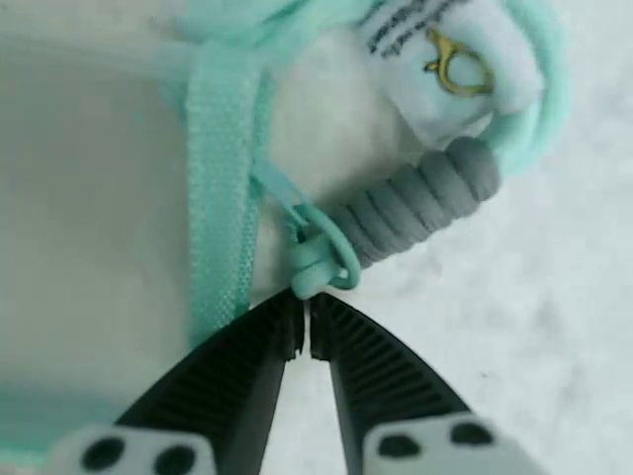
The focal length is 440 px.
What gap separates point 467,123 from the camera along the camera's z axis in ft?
0.336

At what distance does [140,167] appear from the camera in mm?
114

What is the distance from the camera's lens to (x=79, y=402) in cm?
14.5

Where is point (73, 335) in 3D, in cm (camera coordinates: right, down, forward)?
(-7.6, 3.0, 13.5)

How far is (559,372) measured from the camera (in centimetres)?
13.0

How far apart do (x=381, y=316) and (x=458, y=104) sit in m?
0.061

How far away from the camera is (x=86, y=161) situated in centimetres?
11.4

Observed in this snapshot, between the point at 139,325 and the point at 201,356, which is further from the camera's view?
the point at 139,325

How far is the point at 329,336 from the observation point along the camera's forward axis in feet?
0.364

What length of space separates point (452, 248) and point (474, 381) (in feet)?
0.146

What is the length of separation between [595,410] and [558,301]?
4.1 cm

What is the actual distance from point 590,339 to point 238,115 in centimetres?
11.2

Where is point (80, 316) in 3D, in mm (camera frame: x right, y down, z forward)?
(-72, 23, 132)

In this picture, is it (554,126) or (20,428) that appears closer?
(554,126)

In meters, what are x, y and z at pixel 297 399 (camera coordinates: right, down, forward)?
(-0.009, 0.050, 0.139)

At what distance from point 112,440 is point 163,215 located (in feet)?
0.192

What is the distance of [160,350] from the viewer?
0.444 feet

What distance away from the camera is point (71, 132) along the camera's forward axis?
11.1 cm

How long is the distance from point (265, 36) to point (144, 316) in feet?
0.277

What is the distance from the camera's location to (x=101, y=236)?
12.2 cm

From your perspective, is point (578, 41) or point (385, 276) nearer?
point (578, 41)
